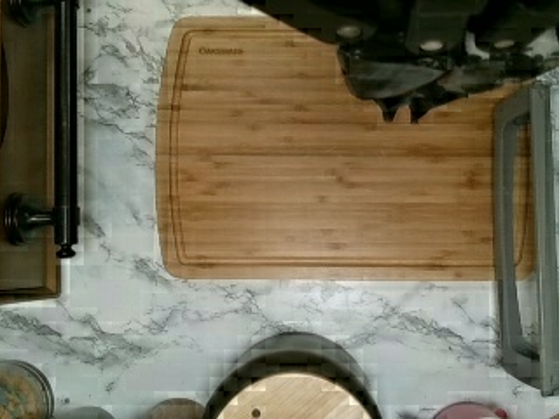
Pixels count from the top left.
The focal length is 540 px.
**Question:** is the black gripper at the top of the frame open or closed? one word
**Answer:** Closed

**Question:** Depth estimate for the spot at column 30, row 219, please.
**Answer:** 530 millimetres

**Question:** Checking: how far is the spot seen at column 324, row 149 from the spot at column 55, row 124?
**Answer:** 280 millimetres

**Question:** Let me know the depth of the spot seen at column 324, row 149.
**Answer:** 592 millimetres

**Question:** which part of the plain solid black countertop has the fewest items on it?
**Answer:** The countertop isn't solid black, it's white with grey marble-style veining.

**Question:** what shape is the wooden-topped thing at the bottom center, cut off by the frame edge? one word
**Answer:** Round

